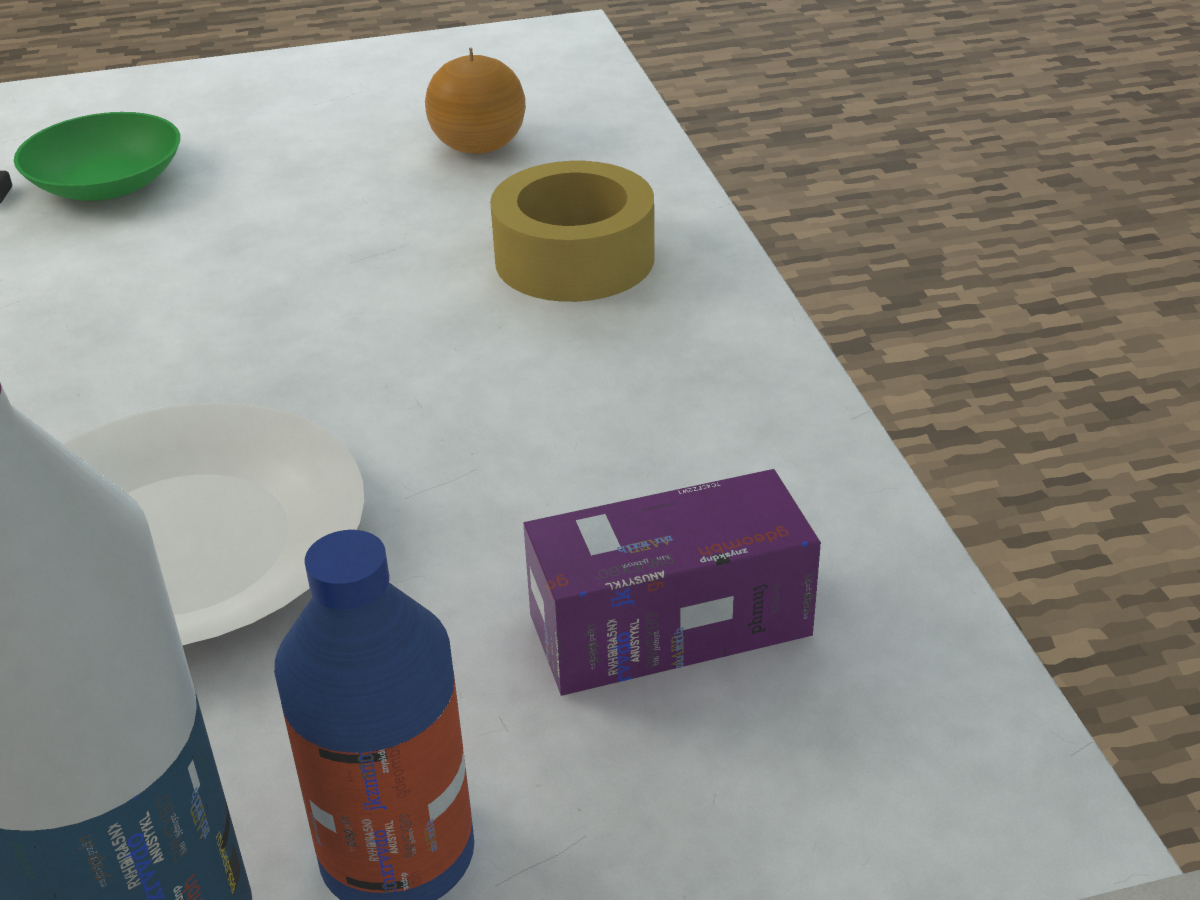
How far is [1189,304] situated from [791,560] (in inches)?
82.45

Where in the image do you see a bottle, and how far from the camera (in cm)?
[375,729], 56.4 cm

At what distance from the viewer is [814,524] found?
0.825 m

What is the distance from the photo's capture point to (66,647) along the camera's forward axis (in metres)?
0.444

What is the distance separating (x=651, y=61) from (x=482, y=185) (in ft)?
7.878

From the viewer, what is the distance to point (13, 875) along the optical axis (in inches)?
19.64

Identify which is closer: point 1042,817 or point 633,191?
point 1042,817

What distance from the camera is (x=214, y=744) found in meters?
0.711

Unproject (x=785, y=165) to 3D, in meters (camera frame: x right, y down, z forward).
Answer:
(0.375, -0.574, 3.017)

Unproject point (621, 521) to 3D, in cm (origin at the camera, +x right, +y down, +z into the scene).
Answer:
(1.1, 3.5, 73.2)

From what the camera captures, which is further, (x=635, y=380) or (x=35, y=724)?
(x=635, y=380)

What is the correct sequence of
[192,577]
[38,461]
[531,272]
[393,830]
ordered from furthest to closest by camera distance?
[531,272] → [192,577] → [393,830] → [38,461]

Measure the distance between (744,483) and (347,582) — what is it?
0.880 ft

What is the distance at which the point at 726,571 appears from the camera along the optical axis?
711 millimetres

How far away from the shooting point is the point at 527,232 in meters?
0.992

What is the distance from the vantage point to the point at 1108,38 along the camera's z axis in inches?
136.66

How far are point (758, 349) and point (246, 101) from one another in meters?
0.564

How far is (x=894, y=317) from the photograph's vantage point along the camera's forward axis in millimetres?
2567
